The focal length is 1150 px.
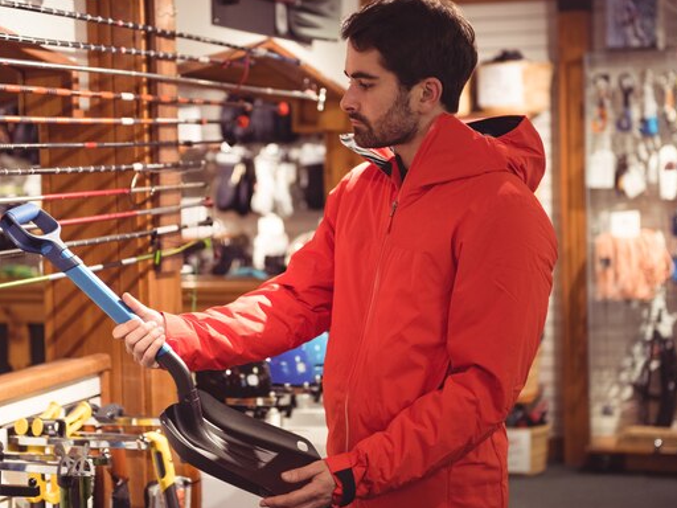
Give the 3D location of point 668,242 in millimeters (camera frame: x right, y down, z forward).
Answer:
(2115, -72, 7384)

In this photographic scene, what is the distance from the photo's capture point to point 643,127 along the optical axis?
7.36m

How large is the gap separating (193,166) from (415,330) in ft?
6.09

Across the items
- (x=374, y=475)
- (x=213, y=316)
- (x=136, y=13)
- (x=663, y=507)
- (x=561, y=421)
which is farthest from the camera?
(x=561, y=421)

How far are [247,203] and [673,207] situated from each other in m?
2.88

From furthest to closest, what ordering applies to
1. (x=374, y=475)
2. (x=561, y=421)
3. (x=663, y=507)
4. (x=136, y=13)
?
(x=561, y=421), (x=663, y=507), (x=136, y=13), (x=374, y=475)

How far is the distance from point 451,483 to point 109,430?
4.23 ft

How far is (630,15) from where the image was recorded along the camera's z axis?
732 centimetres

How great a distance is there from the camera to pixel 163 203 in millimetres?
3785

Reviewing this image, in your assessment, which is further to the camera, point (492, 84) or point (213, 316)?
point (492, 84)

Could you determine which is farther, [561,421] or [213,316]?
[561,421]

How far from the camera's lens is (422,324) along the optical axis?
7.31 ft

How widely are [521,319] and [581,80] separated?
5.78m

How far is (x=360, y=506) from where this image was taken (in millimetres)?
2365

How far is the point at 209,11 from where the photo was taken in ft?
14.7

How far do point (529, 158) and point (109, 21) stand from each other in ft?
4.79

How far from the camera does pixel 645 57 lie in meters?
7.40

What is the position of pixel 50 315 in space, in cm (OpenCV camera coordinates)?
(-96, 21, 382)

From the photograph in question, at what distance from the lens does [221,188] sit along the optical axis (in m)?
8.22

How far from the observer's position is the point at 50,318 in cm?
382

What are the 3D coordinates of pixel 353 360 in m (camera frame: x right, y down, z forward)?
(0.03, 0.22, 2.34)

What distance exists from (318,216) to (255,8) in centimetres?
357

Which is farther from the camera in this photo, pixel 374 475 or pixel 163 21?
pixel 163 21
